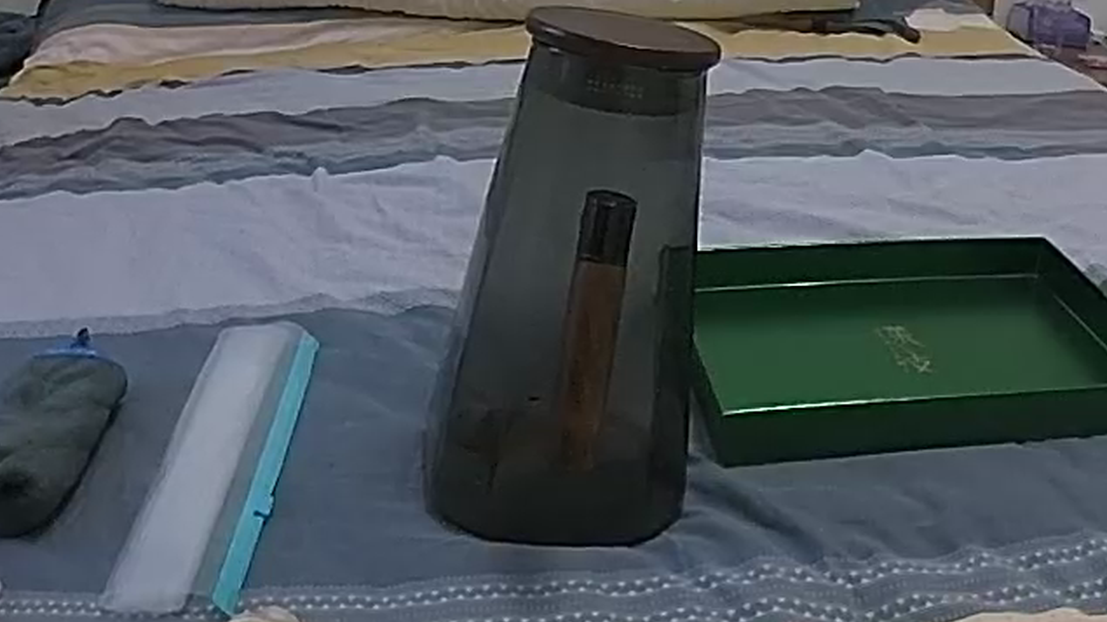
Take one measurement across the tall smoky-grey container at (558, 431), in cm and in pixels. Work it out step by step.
True size ≈ 10.1 cm
Opposite edges: (468, 269), (689, 286)
Apparent size = sqrt((689 - 468)^2 + (286 - 269)^2) = 222 px
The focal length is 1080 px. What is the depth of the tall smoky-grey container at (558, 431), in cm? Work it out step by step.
Distance = focal length * true size / apparent size = 1080 * 10.1 / 222 = 49.1 cm
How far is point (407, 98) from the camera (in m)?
1.14
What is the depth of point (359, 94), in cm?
116.2
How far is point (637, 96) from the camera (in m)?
0.44
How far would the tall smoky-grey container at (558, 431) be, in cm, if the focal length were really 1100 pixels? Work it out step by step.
Distance = focal length * true size / apparent size = 1100 * 10.1 / 222 = 50.0 cm
